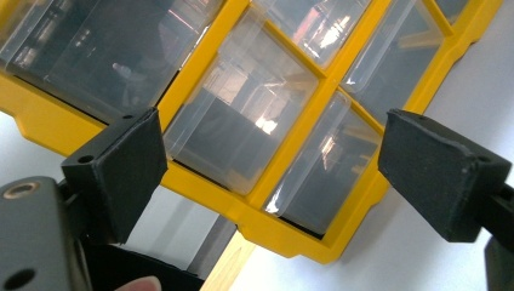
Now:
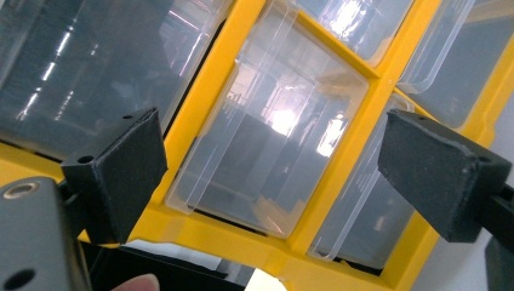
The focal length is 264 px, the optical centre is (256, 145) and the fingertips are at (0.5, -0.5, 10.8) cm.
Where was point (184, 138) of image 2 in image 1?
[173, 105]
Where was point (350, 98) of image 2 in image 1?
[304, 92]
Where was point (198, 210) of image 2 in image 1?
[177, 161]
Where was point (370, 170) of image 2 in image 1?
[314, 148]
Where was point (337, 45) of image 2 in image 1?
[296, 50]
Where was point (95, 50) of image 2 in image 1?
[100, 37]
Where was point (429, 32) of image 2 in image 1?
[366, 47]
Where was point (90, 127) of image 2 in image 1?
[95, 94]
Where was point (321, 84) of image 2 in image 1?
[283, 79]
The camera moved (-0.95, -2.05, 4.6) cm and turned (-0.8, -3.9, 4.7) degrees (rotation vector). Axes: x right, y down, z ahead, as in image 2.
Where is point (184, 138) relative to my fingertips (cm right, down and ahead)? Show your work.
Same point in image 1: (173, 105)
Lens distortion: small
Corrected for the turn = (173, 105) rotated by (0.8, 3.9, -4.7) degrees = (189, 108)
Shift in y = 108 − 138 = -30 px
Pixels from centre = 108 − 145 = -37 px
Depth = (focal length × move down − pixels from centre × move ahead) / shift = (264 × (-2.05) − (-37) × 4.6) / (-30) = (-541.2 − (-170.2)) / (-30) = -371 / (-30) = 12.4 cm
Right of the camera = (x − centre x) × depth / focal length = (184 − 256) × 12.4 / 264 = -3.4 cm
Down from the camera = (y − centre y) × depth / focal length = (138 − 145) × 12.4 / 264 = -0.3 cm
Offset = (right, down, depth) − fingertips = (-3.4, -0.3, 12.4) − (0.5, -0.5, 10.8) = (-3.9, 0.2, 1.6) cm
Between the fingers? no
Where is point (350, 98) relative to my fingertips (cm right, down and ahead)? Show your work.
Same point in image 1: (304, 92)
Lens distortion: small
Corrected for the turn = (304, 92) rotated by (0.8, 3.9, -4.7) degrees = (318, 83)
Shift in x = 318 − 350 = -32 px
Pixels from centre = 318 − 256 = 62 px
Depth = (focal length × move right − pixels from centre × move ahead) / shift = (264 × (-0.95) − 62 × 4.6) / (-32) = (-250.8 − 285.2) / (-32) = -536 / (-32) = 16.8 cm
Right of the camera = (x − centre x) × depth / focal length = (350 − 256) × 16.8 / 264 = 6.0 cm
Down from the camera = (y − centre y) × depth / focal length = (98 − 145) × 16.8 / 264 = -3.0 cm
Offset = (right, down, depth) − fingertips = (6.0, -3.0, 16.8) − (0.5, -0.5, 10.8) = (5.5, -2.5, 6.0) cm
Between the fingers? no
